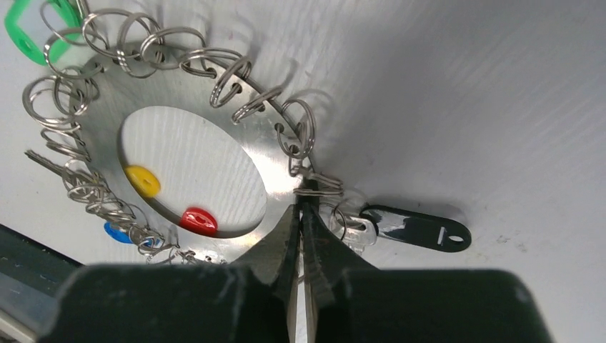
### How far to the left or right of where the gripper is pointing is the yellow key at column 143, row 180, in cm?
9.2 centimetres left.

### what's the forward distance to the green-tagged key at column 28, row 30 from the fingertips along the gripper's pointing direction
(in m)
About 0.051 metres.

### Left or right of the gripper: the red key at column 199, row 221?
Left.

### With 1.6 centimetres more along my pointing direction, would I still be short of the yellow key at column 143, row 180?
Yes.

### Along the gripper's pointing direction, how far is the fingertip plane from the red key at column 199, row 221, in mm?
About 15 millimetres.

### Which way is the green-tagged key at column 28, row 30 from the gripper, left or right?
Left.

